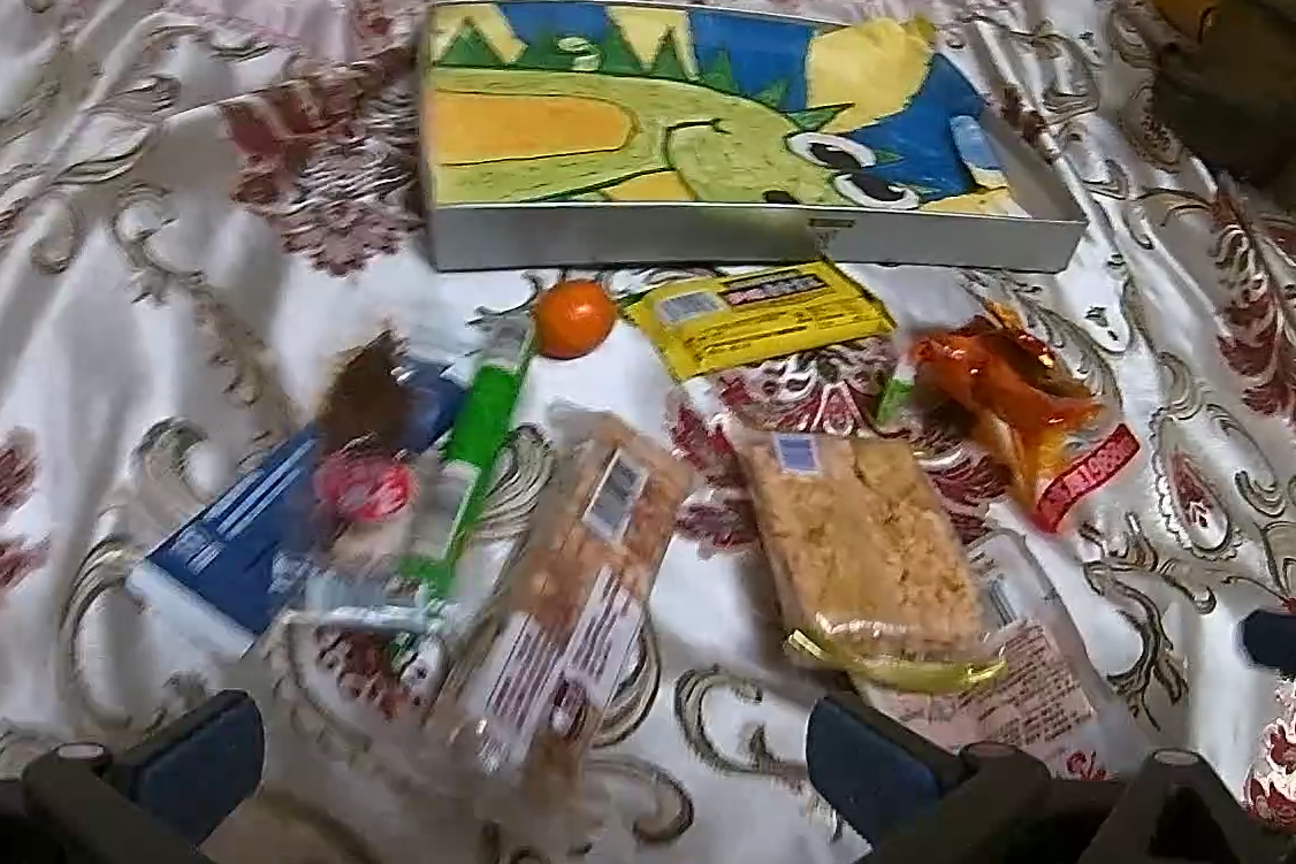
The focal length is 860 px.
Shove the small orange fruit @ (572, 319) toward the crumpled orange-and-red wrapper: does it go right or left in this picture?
right

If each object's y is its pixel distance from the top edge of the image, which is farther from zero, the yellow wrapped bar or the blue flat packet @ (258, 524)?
the blue flat packet

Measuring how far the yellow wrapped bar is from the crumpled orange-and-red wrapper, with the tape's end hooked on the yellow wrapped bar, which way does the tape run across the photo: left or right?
right

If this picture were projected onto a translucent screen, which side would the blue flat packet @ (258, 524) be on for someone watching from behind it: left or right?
right

